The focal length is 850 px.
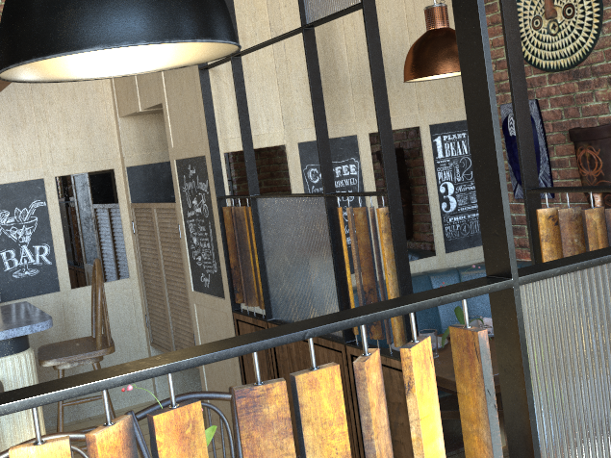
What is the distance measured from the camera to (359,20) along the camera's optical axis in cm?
475

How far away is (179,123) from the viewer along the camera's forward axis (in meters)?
4.70

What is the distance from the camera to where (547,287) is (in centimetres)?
114

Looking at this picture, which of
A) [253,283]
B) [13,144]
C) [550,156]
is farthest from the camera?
[13,144]

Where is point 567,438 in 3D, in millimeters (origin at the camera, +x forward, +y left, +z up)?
(1166, -350, -279)

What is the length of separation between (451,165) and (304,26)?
6.71 ft

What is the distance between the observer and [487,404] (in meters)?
1.08

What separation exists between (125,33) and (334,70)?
10.4 feet

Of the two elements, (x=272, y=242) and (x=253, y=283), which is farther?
(x=253, y=283)

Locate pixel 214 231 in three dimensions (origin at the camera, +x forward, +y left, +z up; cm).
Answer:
(449, 49, -1)

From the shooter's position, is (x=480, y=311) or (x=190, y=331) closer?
(x=480, y=311)

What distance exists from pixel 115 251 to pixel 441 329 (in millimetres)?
2369

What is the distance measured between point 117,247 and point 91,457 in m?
5.10

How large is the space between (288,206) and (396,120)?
141 cm

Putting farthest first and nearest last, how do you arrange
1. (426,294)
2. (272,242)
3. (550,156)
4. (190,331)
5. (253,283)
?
(190,331)
(550,156)
(253,283)
(272,242)
(426,294)

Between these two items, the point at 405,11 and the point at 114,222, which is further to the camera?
the point at 114,222

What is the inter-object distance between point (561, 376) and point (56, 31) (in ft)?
3.55

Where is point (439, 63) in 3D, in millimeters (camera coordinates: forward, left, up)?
(3667, -578, 716)

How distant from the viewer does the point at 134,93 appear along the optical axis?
533cm

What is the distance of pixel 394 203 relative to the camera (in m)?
2.96

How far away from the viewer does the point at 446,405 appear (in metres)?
4.35

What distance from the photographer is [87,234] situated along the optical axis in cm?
574

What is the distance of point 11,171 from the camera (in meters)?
5.50
